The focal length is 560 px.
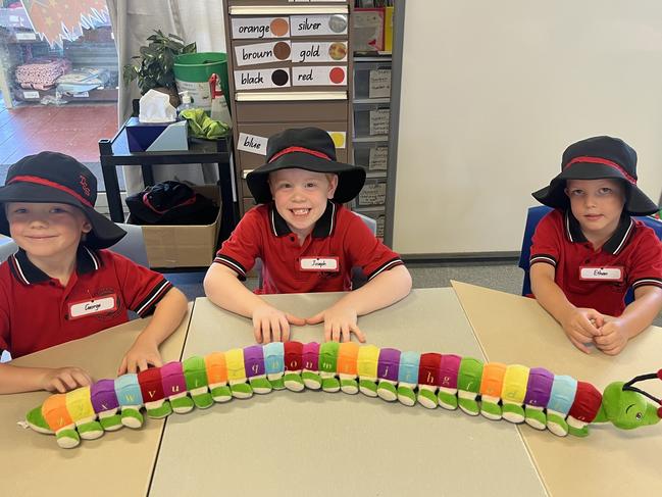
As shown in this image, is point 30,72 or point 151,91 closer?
point 151,91

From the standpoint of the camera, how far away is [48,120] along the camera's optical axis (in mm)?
3201

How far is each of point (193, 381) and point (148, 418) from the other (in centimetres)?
10

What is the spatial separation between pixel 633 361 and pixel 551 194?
502 millimetres

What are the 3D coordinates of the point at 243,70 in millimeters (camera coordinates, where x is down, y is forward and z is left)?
(-682, 2141, 337)

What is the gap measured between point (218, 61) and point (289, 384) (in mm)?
1819

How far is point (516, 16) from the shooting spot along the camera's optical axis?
231 centimetres

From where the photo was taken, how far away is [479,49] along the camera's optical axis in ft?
7.77

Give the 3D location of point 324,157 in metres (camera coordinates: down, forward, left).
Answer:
(-0.22, 1.34, 0.01)

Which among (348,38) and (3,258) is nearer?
(3,258)

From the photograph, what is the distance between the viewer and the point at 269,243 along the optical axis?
149 cm

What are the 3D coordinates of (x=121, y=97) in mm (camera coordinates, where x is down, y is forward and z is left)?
(-720, 2660, 998)

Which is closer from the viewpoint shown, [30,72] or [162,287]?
[162,287]

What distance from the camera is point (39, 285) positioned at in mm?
1208

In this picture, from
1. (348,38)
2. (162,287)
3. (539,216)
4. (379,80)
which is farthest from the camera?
(379,80)

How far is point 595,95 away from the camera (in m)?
2.49

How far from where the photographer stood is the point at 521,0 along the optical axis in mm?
2287

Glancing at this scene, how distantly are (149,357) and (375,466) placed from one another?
49cm

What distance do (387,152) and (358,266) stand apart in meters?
1.26

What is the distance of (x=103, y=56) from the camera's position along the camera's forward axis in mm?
2873

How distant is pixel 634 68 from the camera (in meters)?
2.46

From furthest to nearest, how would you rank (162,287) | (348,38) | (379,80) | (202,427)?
(379,80) → (348,38) → (162,287) → (202,427)

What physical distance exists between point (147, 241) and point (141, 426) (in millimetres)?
1584
